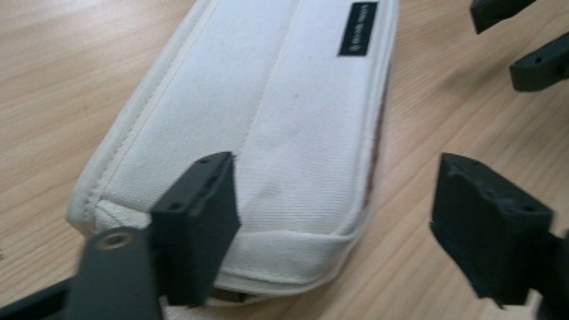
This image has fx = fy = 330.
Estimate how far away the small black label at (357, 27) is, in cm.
15.9
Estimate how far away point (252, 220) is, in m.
0.109
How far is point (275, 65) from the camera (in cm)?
14.5
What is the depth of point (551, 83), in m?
0.163
